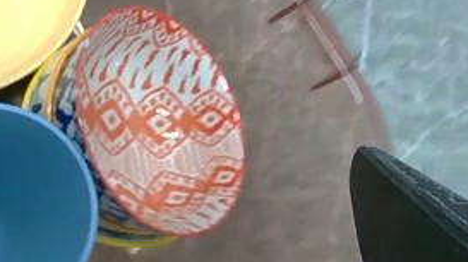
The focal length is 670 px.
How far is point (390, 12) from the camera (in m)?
0.62
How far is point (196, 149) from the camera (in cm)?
37.8
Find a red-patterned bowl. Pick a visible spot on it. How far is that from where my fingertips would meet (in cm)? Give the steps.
Where the fingertips would meet: pixel (155, 158), depth ≈ 14.9 cm
Red-patterned bowl: pixel (160, 120), depth ≈ 38.4 cm
Forward = object depth - fingertip depth = 38.4 - 14.9 = 23.5 cm
Right of the fingertips ≈ -0.7 cm
Down from the fingertips ≈ 0.7 cm
Total distance = sqrt(forward^2 + right^2 + down^2) = sqrt(23.5^2 + (-0.7)^2 + 0.7^2) = 23.5 cm
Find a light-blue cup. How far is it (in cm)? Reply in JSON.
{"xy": [23, 244], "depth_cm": 34.1}
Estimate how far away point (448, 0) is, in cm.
67.4
